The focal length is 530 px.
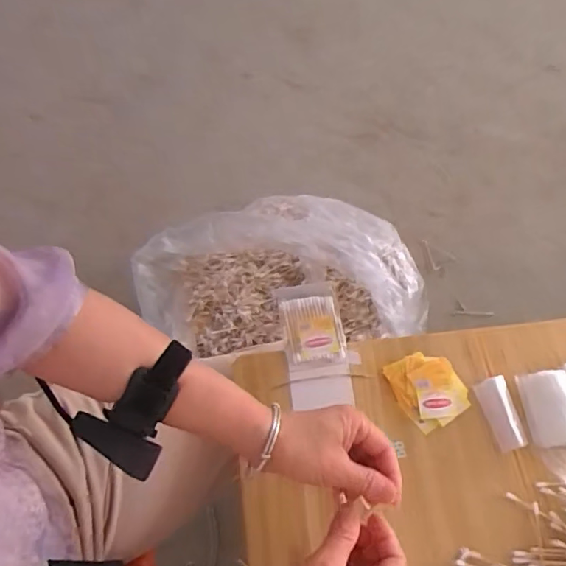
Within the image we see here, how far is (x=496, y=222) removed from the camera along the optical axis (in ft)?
3.728

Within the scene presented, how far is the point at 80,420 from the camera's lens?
15.46 inches

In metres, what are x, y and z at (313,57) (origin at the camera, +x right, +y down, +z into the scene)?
(0.078, -0.576, 1.350)

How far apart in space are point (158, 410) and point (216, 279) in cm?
61.1

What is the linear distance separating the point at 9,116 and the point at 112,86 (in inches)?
11.74

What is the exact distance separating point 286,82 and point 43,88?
650 millimetres

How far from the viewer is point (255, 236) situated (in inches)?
37.64

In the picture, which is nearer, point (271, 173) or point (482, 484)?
point (482, 484)

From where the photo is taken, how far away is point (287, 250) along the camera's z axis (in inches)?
37.16

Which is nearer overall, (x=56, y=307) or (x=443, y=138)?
(x=56, y=307)

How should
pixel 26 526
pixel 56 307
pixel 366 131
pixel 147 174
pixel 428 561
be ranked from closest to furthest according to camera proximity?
pixel 26 526 → pixel 56 307 → pixel 428 561 → pixel 366 131 → pixel 147 174

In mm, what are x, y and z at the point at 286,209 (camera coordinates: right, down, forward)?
(7, -147, 1059)

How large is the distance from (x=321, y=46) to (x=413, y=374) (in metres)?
1.070

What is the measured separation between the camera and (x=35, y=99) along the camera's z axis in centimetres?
141.6

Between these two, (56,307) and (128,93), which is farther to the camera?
(128,93)

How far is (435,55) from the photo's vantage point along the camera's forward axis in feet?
4.272

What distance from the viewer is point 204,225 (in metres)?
0.980

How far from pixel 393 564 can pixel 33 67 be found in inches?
59.68

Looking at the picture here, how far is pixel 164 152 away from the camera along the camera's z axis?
1426 mm

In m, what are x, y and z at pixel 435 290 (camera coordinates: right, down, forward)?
(0.304, 0.015, 1.056)

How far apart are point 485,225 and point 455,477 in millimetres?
770

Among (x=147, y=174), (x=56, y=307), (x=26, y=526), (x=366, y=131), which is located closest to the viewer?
(x=26, y=526)

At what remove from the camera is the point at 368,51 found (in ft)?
4.357
